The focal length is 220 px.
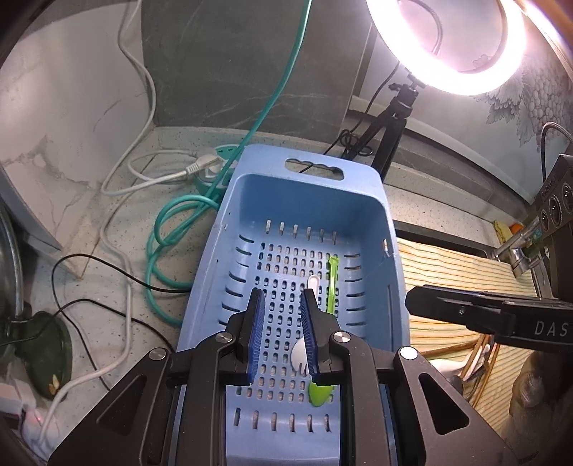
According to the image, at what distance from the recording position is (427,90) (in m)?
0.270

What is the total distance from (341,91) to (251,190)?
21.3 centimetres

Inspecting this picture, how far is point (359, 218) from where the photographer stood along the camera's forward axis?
0.261m

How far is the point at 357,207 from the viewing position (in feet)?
0.823

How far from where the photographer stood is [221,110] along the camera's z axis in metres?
0.322

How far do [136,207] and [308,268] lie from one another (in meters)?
0.273

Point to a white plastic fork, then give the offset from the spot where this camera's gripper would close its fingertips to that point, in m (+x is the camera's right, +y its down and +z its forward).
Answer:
[300,353], offset (0.018, 0.081, 0.070)

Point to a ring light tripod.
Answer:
(390,122)

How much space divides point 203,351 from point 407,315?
0.545 feet

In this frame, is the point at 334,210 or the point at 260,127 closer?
the point at 334,210

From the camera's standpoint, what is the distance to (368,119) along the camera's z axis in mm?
348

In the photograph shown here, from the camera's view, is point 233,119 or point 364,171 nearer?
point 364,171

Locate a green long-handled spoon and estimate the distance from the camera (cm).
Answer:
[332,283], 24.8 cm

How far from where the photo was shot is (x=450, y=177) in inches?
14.05

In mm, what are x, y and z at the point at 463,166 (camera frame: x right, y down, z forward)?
(415, -164, 359)

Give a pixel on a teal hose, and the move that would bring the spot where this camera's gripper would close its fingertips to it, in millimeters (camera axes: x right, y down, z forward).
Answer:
(168, 229), offset (-155, -46, 142)

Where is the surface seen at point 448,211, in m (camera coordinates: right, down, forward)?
(0.370, -0.060, 0.388)

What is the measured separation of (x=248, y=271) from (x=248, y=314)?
0.496 ft

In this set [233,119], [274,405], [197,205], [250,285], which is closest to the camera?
[274,405]

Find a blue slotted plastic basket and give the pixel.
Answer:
(229, 244)

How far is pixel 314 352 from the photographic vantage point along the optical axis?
7.3 cm

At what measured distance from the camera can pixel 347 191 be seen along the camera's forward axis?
0.237 metres
